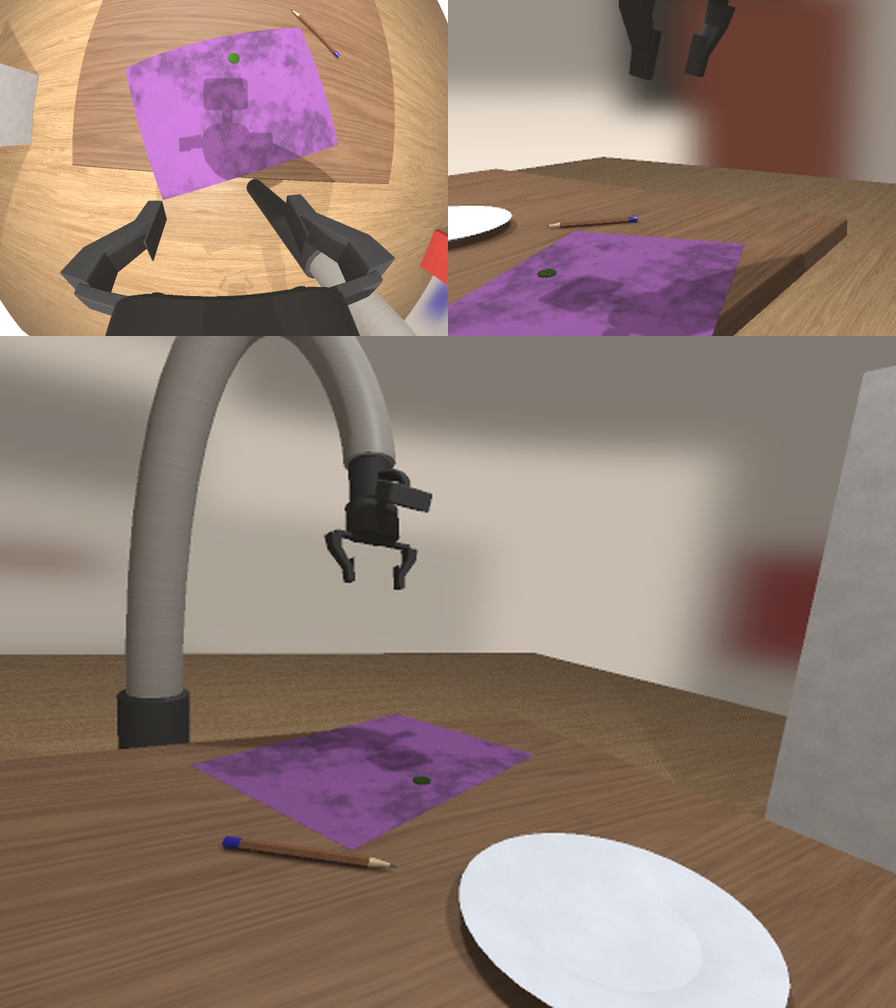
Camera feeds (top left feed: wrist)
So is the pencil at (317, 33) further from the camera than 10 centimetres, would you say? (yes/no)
yes
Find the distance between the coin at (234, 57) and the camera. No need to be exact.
27 centimetres
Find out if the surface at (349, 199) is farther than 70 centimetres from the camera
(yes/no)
yes
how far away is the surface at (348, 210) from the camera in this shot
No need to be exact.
107 centimetres
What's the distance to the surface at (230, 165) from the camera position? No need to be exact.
30 centimetres
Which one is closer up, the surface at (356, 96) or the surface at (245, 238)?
the surface at (356, 96)
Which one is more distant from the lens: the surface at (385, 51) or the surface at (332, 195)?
the surface at (332, 195)
